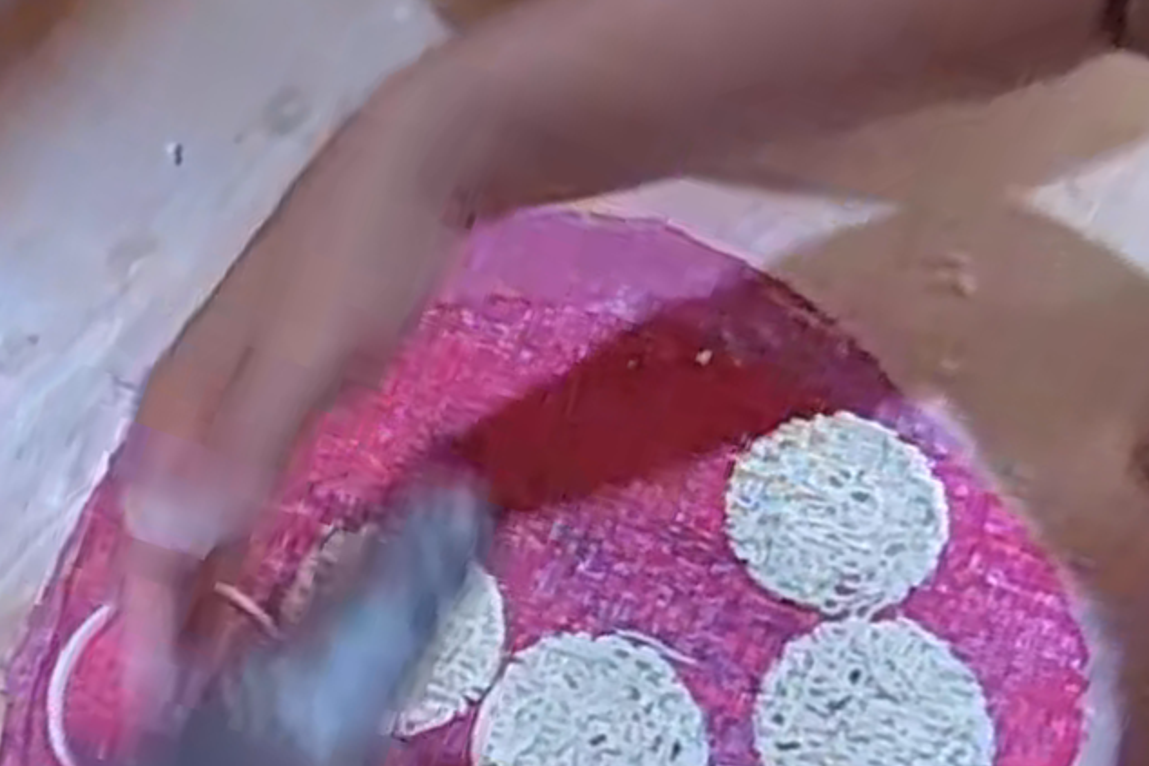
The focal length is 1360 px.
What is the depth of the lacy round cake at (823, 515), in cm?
50.7
